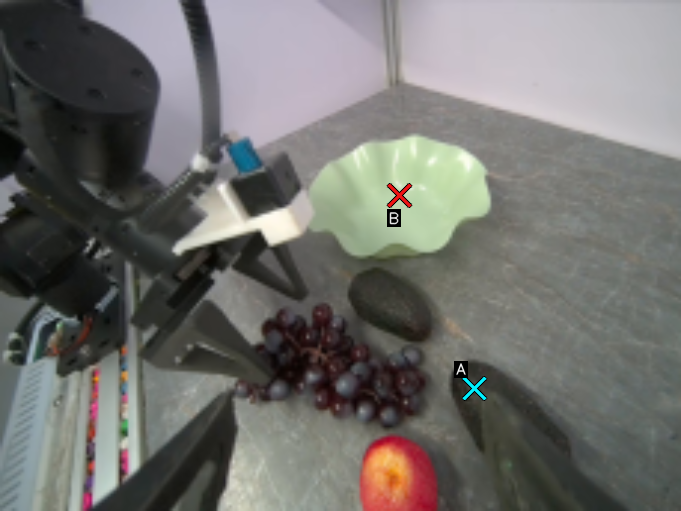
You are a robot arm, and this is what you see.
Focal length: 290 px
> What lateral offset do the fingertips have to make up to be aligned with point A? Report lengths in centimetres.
right 8.9 cm
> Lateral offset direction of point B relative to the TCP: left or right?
right
